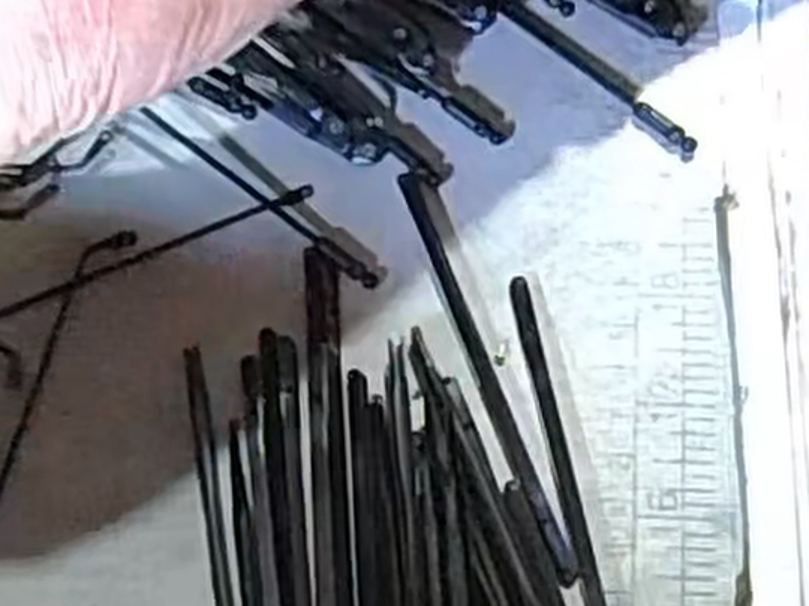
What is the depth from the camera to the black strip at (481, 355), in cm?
25.9
